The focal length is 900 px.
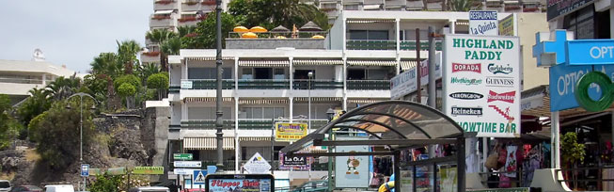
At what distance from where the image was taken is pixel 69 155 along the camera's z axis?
238 feet

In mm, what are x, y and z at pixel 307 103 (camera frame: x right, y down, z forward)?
(59, 473, 60355)

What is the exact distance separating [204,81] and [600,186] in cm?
4443

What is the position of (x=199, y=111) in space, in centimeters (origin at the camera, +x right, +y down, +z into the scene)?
(-729, 106, 6083)

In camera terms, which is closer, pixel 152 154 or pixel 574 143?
pixel 574 143

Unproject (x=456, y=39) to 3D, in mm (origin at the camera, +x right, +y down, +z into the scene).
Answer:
(3008, -1146, 18114)

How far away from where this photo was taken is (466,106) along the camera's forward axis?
17.8 meters

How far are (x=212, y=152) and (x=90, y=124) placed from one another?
15.6m

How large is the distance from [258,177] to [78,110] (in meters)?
56.5

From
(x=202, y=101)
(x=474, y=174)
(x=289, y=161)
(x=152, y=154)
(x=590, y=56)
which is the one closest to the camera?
(x=590, y=56)

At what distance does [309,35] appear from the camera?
218 feet

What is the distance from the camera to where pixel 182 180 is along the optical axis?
53.4 m

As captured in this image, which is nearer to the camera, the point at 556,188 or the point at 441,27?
the point at 556,188

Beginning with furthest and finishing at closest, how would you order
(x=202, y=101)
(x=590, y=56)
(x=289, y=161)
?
(x=202, y=101) > (x=289, y=161) > (x=590, y=56)

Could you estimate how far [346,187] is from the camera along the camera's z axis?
1170 inches

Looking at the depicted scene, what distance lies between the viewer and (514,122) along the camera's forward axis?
1788 cm

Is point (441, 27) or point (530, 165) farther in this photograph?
point (441, 27)

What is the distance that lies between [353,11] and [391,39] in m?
3.38

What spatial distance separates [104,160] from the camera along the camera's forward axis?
73.1 m

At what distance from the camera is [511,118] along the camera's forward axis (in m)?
17.9

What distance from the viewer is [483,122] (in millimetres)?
17798

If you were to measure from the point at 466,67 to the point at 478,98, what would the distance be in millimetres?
661

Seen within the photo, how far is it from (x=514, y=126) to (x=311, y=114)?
42.9 metres
